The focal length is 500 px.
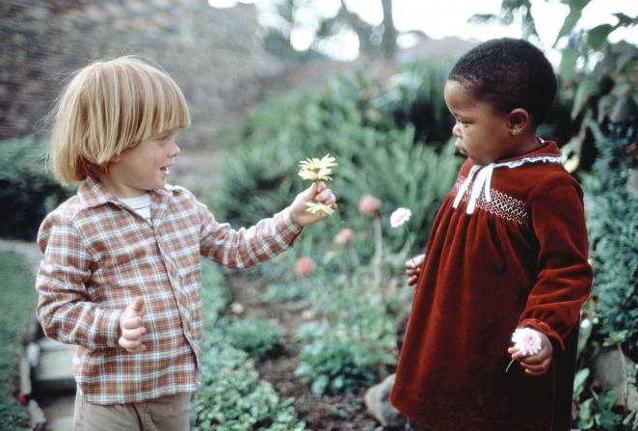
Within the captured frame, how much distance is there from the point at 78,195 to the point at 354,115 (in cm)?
538

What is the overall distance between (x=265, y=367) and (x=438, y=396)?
6.09 ft

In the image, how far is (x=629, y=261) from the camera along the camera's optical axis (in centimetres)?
255

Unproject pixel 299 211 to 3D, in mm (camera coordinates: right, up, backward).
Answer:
(-73, 14, -1864)

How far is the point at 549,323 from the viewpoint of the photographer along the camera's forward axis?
1400 millimetres

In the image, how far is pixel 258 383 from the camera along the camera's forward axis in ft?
9.77

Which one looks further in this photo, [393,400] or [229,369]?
[229,369]

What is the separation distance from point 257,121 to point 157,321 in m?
7.52

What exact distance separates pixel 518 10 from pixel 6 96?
7834 millimetres

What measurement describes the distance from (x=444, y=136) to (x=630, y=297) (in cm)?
407

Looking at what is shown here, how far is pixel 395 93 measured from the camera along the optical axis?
661 centimetres

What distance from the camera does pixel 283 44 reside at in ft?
87.9

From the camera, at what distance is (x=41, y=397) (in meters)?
2.72

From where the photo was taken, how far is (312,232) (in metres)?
5.42

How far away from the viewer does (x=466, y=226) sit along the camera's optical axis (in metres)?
1.66

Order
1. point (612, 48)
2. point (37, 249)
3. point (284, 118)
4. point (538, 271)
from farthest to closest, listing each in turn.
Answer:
point (284, 118)
point (37, 249)
point (612, 48)
point (538, 271)

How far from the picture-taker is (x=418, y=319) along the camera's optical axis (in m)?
1.76

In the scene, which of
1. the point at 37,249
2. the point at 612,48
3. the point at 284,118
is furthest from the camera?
the point at 284,118

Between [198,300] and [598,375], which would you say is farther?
[598,375]

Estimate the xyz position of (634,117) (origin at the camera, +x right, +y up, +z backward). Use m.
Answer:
(1.76, 0.55, -2.79)

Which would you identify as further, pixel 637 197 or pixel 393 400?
pixel 637 197

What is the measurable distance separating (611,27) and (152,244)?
2.09m

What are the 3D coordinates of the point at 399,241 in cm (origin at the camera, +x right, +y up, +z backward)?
(77, -25, -482)
